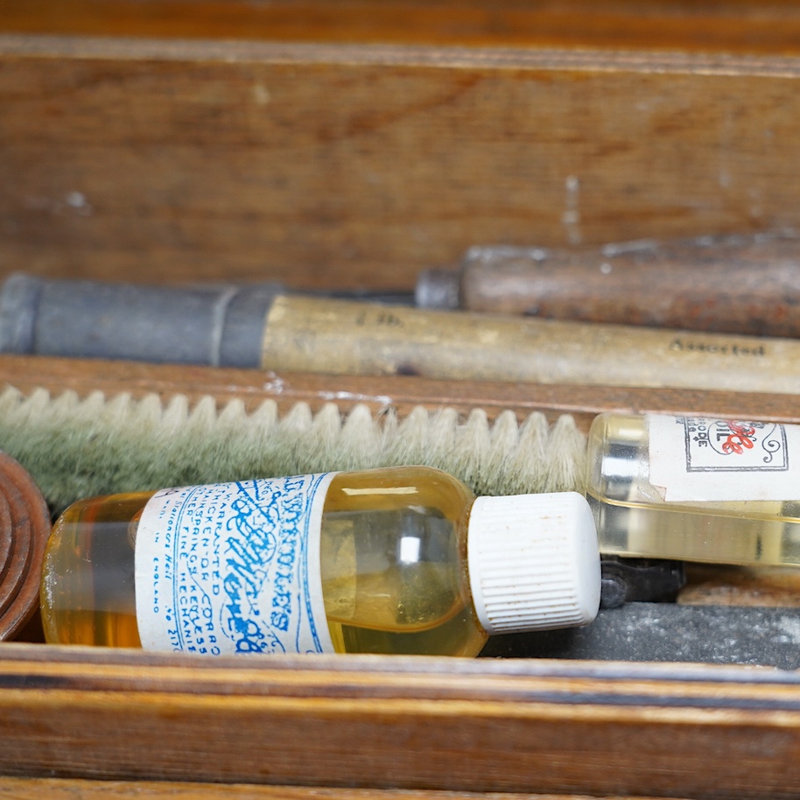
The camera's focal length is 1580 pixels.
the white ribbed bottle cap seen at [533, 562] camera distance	26 cm
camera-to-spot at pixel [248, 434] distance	30 cm
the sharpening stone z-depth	29 cm
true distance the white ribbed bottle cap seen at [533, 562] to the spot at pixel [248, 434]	7 cm
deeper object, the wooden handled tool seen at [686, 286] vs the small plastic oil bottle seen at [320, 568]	The wooden handled tool
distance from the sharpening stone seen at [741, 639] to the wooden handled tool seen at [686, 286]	9 cm
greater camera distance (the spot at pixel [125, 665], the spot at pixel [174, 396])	The spot at pixel [174, 396]
